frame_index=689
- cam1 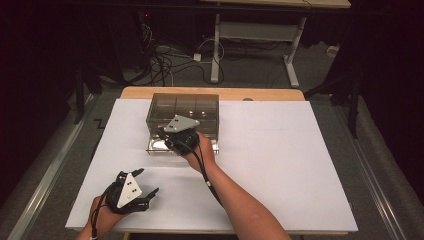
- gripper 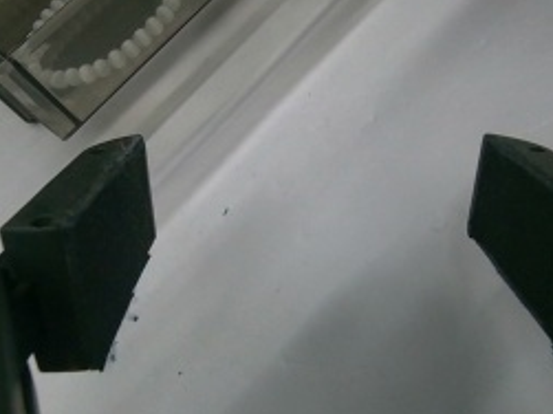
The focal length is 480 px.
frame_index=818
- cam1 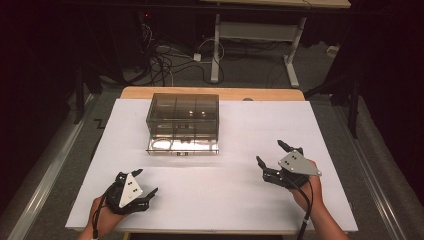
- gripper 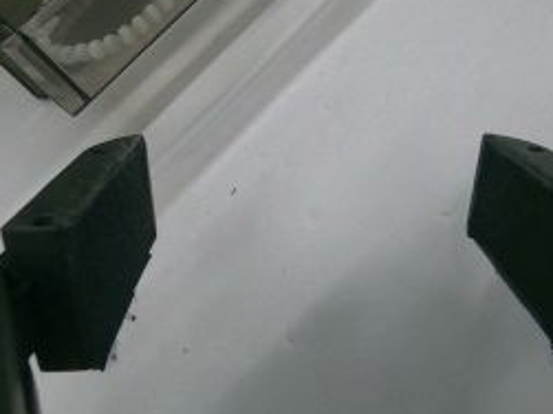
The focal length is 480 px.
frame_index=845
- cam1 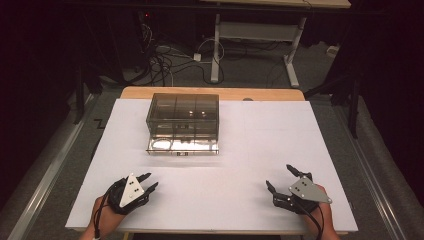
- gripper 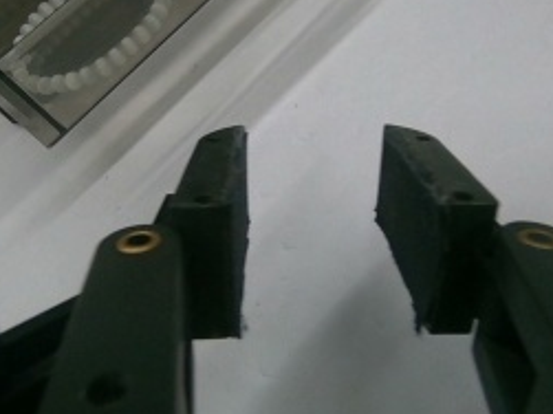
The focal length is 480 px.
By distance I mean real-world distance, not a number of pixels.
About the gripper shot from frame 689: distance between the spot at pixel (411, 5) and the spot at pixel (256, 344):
133 mm
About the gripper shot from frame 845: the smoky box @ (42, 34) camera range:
135 mm
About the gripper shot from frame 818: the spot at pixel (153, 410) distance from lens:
126 mm
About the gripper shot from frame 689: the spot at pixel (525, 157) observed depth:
89 mm
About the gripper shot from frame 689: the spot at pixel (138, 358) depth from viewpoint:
138 mm
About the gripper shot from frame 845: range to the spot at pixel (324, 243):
138 mm
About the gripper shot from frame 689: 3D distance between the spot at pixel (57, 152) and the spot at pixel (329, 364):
150 mm
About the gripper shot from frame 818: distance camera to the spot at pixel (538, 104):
131 mm
